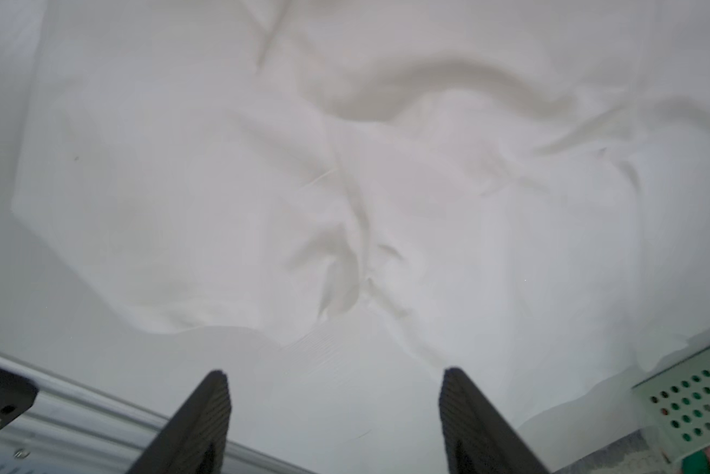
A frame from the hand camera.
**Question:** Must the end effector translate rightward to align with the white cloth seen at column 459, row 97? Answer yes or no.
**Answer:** Yes.

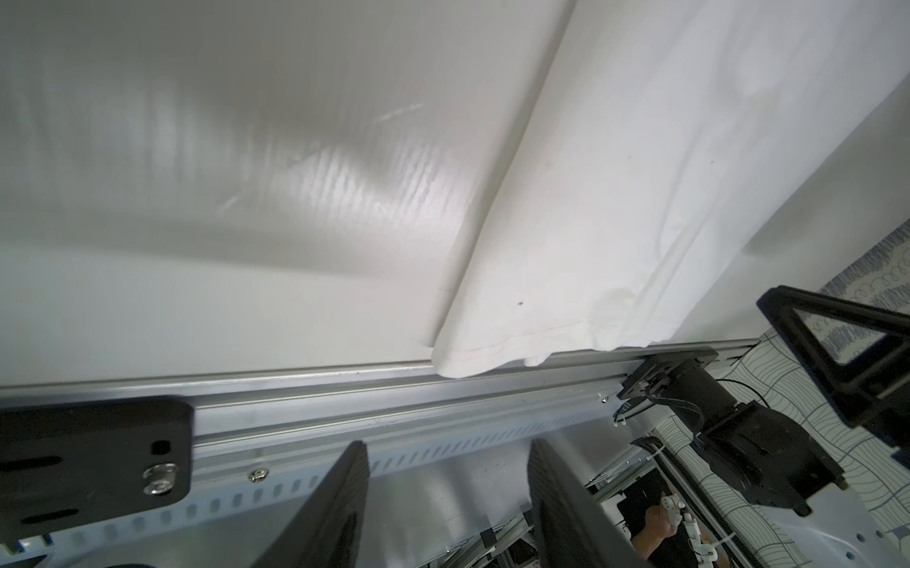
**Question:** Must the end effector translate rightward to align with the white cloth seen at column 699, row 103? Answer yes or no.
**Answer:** Yes.

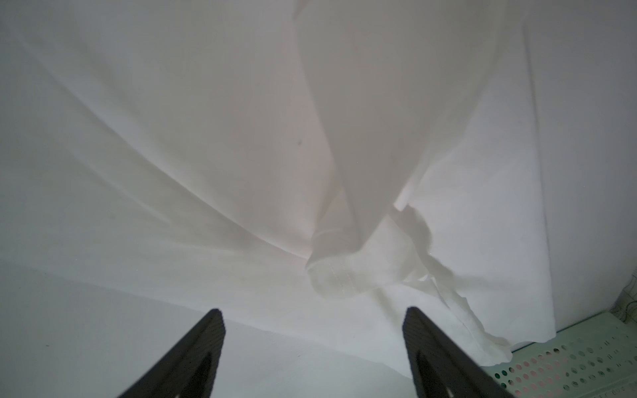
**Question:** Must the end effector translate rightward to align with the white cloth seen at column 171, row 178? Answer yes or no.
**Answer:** No.

